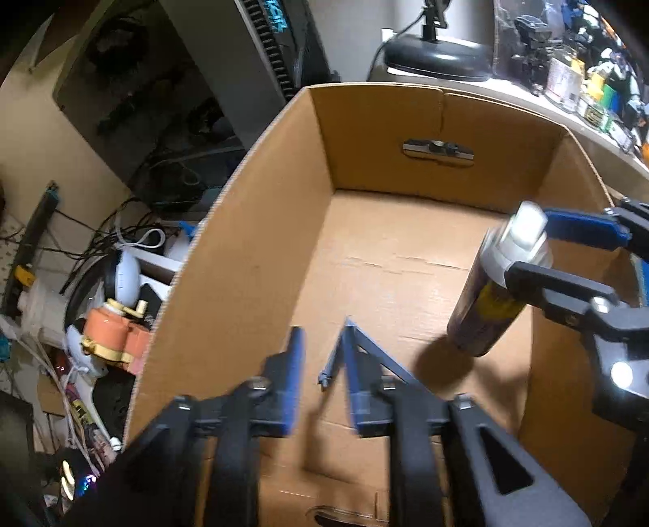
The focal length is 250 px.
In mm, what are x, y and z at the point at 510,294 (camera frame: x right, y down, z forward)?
(90, 11, 96)

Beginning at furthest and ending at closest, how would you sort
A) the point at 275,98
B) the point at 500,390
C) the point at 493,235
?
the point at 275,98 > the point at 500,390 > the point at 493,235

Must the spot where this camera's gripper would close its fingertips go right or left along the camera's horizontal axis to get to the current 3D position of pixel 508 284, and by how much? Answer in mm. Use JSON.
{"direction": "right", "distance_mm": 82}

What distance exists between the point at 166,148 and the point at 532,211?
72.7 centimetres

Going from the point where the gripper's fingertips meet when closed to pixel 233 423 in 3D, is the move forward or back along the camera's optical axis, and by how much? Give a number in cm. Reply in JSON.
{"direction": "back", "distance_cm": 7.2}

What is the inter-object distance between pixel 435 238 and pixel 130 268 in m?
0.43

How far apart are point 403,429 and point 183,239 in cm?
60.6

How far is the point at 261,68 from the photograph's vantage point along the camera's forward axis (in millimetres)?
185

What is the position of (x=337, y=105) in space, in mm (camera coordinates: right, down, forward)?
(13, -168, 212)

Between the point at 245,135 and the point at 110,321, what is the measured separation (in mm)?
291

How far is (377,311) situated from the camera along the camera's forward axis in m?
0.24

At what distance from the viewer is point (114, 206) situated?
50.3 centimetres

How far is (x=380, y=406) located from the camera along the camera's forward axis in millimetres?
69

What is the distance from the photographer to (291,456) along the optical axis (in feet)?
0.63

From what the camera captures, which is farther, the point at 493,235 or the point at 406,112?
the point at 406,112

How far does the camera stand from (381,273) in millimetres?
261

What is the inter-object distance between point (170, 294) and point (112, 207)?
0.67 meters

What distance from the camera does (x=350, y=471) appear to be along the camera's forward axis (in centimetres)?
17.7

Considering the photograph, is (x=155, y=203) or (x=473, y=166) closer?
(x=473, y=166)

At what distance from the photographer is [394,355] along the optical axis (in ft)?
0.72

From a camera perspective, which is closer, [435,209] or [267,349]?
[267,349]

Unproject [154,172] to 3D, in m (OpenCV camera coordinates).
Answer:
(-0.431, -0.254, 0.493)

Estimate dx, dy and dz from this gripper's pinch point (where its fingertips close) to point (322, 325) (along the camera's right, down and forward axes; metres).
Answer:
(-0.001, 0.019, 0.118)

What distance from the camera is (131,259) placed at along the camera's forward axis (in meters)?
0.31

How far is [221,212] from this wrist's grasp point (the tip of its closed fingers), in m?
0.09

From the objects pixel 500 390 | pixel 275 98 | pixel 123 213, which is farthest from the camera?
pixel 123 213

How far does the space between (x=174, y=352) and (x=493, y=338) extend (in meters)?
0.19
